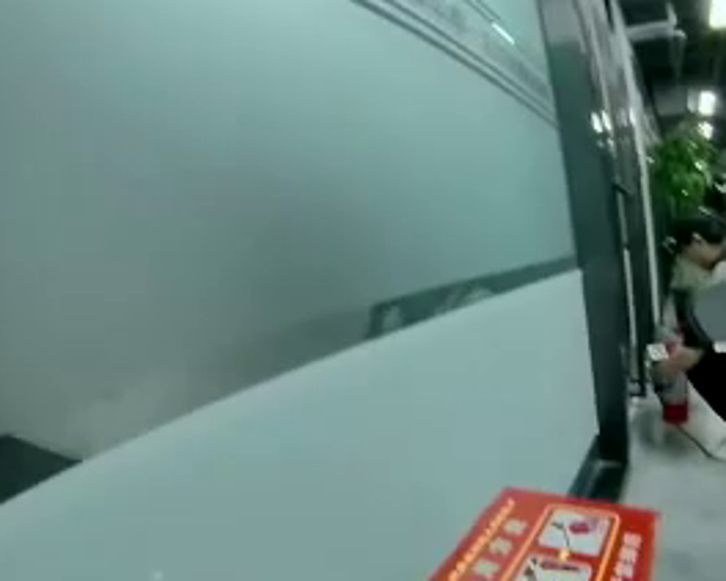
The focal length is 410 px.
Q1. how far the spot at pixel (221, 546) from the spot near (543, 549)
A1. 29.2 cm.

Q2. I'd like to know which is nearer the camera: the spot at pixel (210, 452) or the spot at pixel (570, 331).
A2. The spot at pixel (210, 452).

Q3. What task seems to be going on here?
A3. Possibly handling a red box or fire extinguisher

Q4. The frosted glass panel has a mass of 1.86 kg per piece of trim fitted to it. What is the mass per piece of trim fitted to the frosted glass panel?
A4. 1.86 kg

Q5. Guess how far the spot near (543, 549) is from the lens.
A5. 31.4 cm.

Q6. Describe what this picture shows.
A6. An indoor space with a large frosted glass partition in a dark frame, a red object with printed writing and pictures at the bottom, and a person near a green plant at the right edge.

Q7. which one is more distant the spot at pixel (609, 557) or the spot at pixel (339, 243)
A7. The spot at pixel (339, 243).

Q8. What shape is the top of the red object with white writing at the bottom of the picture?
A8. It looks like a flat rectangle with straight edges.

